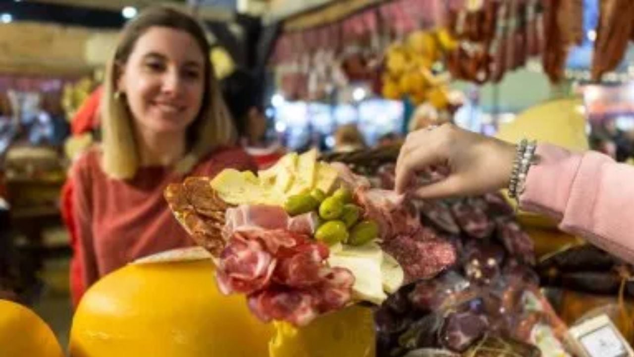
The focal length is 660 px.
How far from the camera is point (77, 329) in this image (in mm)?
713

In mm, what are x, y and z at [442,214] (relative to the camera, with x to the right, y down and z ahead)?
(192, 55, 1009)

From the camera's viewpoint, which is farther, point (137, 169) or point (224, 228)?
point (137, 169)

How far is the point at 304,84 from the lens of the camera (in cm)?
573

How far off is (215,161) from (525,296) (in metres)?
0.60

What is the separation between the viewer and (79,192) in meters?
1.31

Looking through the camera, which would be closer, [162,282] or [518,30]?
[162,282]

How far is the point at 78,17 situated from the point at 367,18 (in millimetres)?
1834

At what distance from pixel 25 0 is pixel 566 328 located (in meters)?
3.60

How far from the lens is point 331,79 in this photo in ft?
17.9

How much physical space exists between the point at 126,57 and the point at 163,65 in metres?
0.13

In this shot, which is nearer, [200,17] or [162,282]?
[162,282]

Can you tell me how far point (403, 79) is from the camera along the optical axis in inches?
163

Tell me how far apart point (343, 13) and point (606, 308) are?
3.75 m

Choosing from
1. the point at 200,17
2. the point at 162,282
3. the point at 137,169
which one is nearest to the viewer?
the point at 162,282

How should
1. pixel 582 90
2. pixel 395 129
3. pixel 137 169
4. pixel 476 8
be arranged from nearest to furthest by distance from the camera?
pixel 137 169
pixel 582 90
pixel 476 8
pixel 395 129

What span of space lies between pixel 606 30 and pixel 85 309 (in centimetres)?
141

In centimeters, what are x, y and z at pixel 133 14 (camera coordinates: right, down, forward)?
(-111, -99, 398)

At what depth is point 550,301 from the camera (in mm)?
1030

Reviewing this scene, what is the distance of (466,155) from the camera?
2.28ft

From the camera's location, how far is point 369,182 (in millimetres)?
824

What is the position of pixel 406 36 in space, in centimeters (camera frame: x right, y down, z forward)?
(60, -95, 441)

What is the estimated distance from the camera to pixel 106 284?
0.72m
